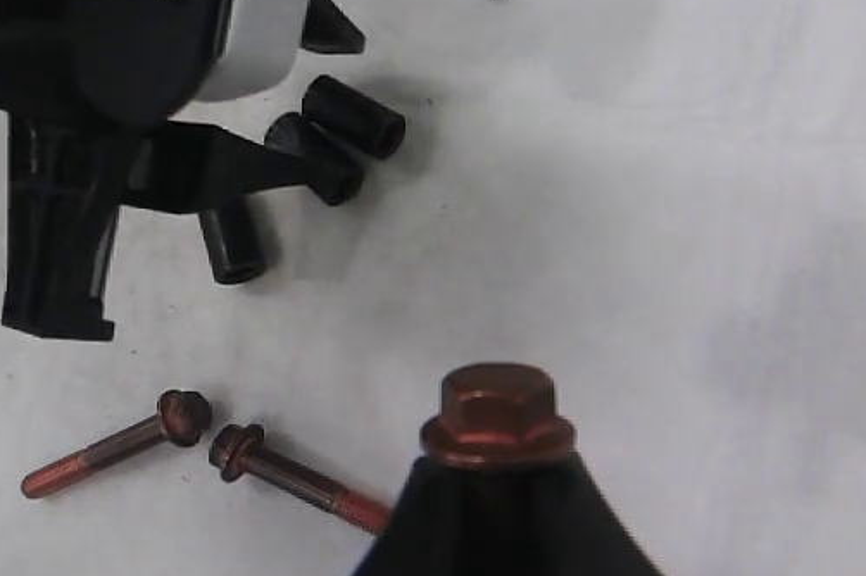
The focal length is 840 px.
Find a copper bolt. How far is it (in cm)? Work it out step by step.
Position in the image: (183, 416)
Opposite edges: (48, 464), (210, 408)
Span in the image = sqrt((210 - 48)^2 + (464 - 408)^2) = 171 px
Actual span ≈ 6.2 cm
Distance = focal length * actual span / span in the image = 840 * 6.2 / 171 = 30.5 cm
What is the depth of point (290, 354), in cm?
29.4
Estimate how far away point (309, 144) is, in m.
0.29
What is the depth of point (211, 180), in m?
0.23
